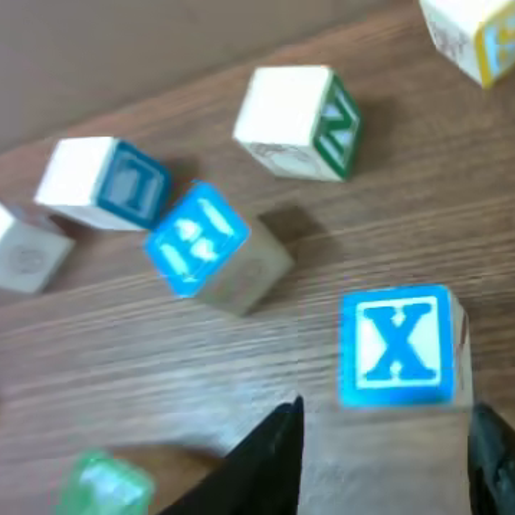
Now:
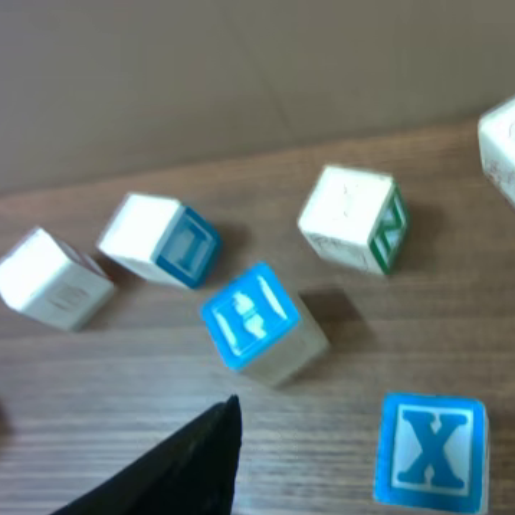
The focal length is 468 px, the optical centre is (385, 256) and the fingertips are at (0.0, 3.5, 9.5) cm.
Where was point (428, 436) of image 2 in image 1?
[391, 330]
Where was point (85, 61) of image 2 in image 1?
out of view
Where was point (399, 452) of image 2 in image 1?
[362, 351]
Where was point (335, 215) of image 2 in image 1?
[272, 118]
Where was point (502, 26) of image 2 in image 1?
out of view
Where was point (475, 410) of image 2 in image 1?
[439, 296]
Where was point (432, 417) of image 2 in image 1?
[394, 311]
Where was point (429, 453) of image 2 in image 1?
[394, 348]
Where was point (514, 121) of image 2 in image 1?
out of view
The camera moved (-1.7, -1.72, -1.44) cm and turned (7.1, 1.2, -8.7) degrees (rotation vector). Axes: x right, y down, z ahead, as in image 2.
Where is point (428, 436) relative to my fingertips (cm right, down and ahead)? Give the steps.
Match in image 1: (391, 330)
Lens distortion: small
Without the rotation = (391, 330) rotated by (-7.1, -1.2, 8.7) degrees = (365, 390)
Shift in x = 365 - 428 = -63 px
Pixels from centre = 365 - 385 = -20 px
Depth = (focal length * move right - pixels from centre * move ahead) / shift = (468 * (-1.7) - (-20) * (-1.44)) / (-63) = (-795.6 - 28.8) / (-63) = -824.4 / (-63) = 13.1 cm
Right of the camera = (x - centre x) * depth / focal length = (428 - 385) * 13.1 / 468 = 1.2 cm
Down from the camera = (y - centre y) * depth / focal length = (436 - 256) * 13.1 / 468 = 5.0 cm
From the fingertips = (right, down, depth) - fingertips = (1.2, 5.0, 13.1) - (0.0, 3.5, 9.5) = (1.2, 1.5, 3.6) cm
Between the fingers? no
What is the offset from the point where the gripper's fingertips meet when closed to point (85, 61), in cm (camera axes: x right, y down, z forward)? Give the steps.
Match in image 1: out of view, so can't triangulate
Depth ≈ 20.3 cm
Right of the camera ≈ -13.2 cm
Down from the camera ≈ -8.6 cm
From the fingertips = (right, down, depth) - fingertips = (-13.2, -8.6, 20.3) - (0.0, 3.5, 9.5) = (-13.2, -12.1, 10.8) cm
Between the fingers? no
